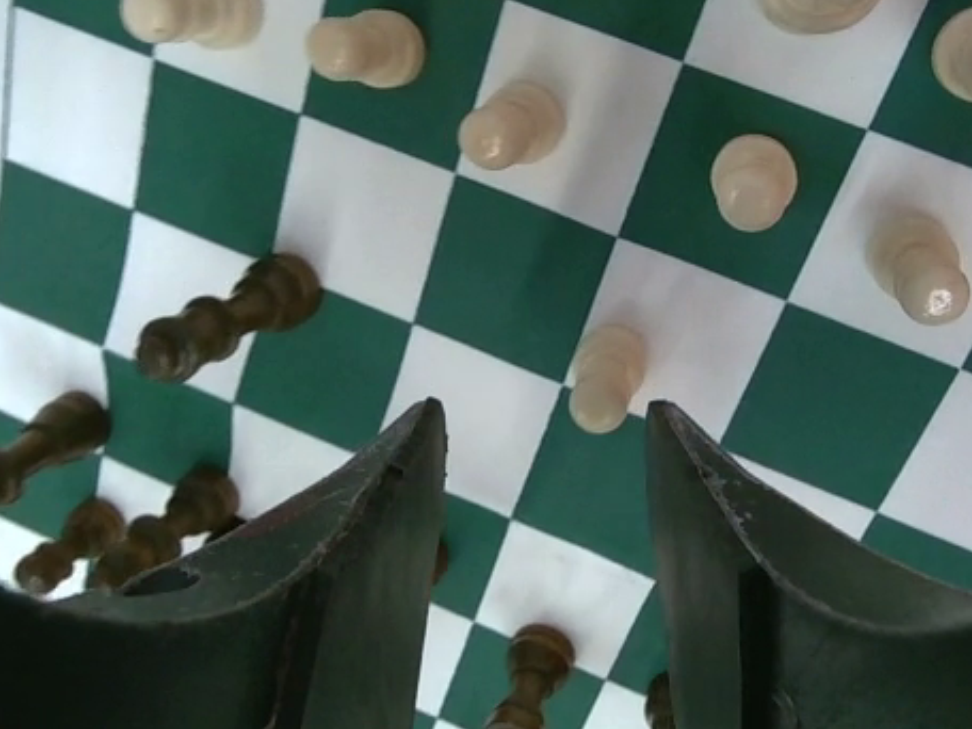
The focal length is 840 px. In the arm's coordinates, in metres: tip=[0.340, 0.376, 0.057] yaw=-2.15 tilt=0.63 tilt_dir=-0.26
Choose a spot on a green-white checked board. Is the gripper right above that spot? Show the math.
Green-white checked board: pixel (120, 171)
Going straight down, the gripper lands at: (563, 389)
Gap right in the image ≈ -0.112 m
Gap up in the image ≈ 0.036 m
Image right, in the arm's axes = (cos(yaw), sin(yaw)) = (cos(-2.15), sin(-2.15)) = (-0.547, -0.837)
Image up, in the arm's axes = (-sin(yaw), cos(yaw)) = (0.837, -0.547)
Move = gap right · image right + gap up · image up = -0.112 · (-0.547, -0.837) + 0.036 · (0.837, -0.547) = (0.091, 0.074) m
Target = tip + move = (0.340, 0.376) + (0.091, 0.074) = (0.431, 0.450) m
Length of the move = √(0.091² + 0.074²) = 0.117 m
Lined up (within 0.02 m)? 0.117 ≥ 0.02, so no
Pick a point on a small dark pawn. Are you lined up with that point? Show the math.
Small dark pawn: pixel (94, 523)
Going straight down, the gripper lands at: (563, 389)
Gap right in the image ≈ -0.134 m
Gap up in the image ≈ -0.059 m
Image right, in the arm's axes = (cos(yaw), sin(yaw)) = (cos(-2.15), sin(-2.15)) = (-0.547, -0.837)
Image up, in the arm's axes = (-sin(yaw), cos(yaw)) = (0.837, -0.547)
Move = gap right · image right + gap up · image up = -0.134 · (-0.547, -0.837) + (-0.059) · (0.837, -0.547) = (0.024, 0.144) m
Target = tip + move = (0.340, 0.376) + (0.024, 0.144) = (0.364, 0.520) m
Length of the move = √(0.024² + 0.144²) = 0.146 m
Lined up (within 0.02 m)? 0.146 ≥ 0.02, so no
